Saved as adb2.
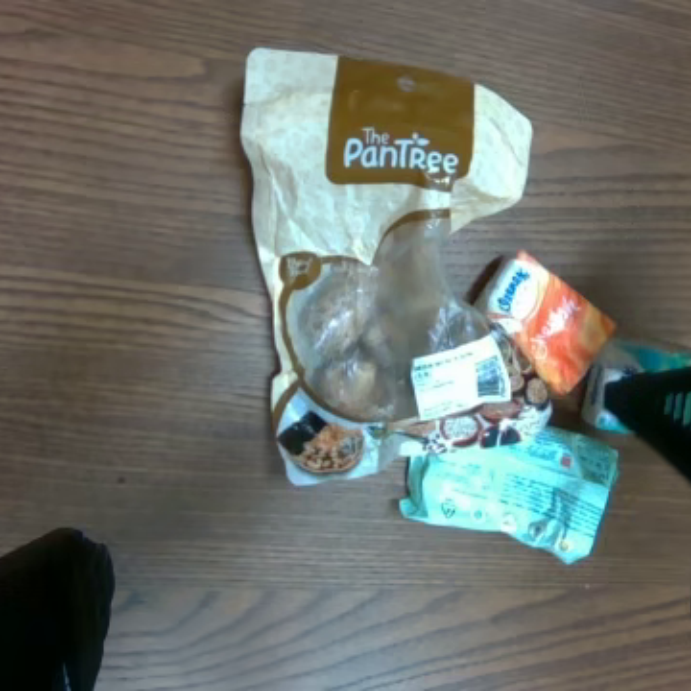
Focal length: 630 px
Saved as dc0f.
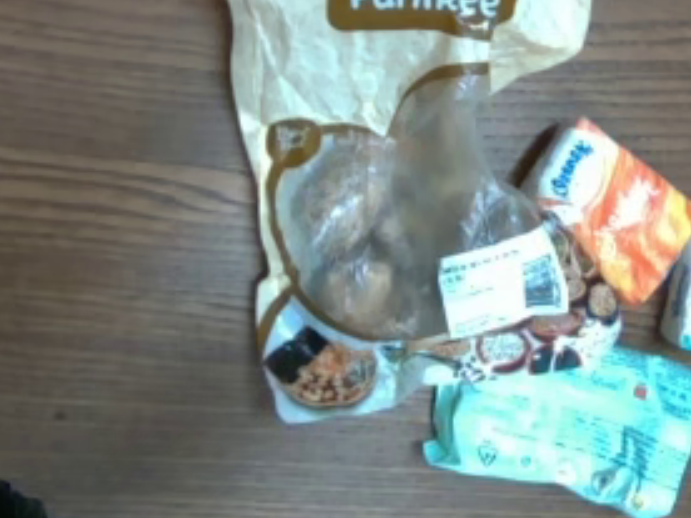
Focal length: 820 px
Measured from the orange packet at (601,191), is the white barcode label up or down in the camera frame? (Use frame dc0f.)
down

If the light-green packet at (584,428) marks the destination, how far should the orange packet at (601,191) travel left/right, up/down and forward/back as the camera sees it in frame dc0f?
8mm to the left / 101mm down / 2mm back

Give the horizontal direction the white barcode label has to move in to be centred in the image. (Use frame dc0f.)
left

